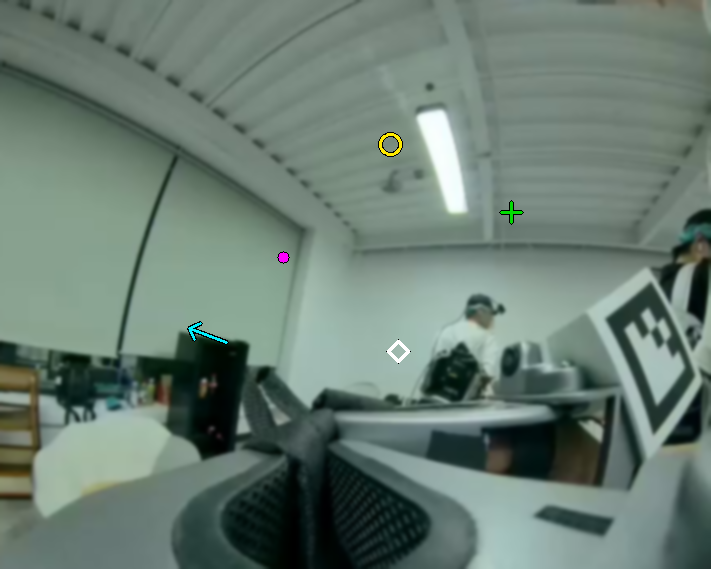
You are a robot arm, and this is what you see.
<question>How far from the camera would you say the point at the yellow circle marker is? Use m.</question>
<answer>2.1</answer>
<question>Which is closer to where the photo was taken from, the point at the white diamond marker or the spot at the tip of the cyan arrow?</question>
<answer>spot at the tip of the cyan arrow</answer>
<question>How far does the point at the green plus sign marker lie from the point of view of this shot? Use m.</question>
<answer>2.6</answer>
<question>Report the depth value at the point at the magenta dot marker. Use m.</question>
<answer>2.8</answer>
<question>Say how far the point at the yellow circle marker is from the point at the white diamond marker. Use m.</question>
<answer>2.4</answer>
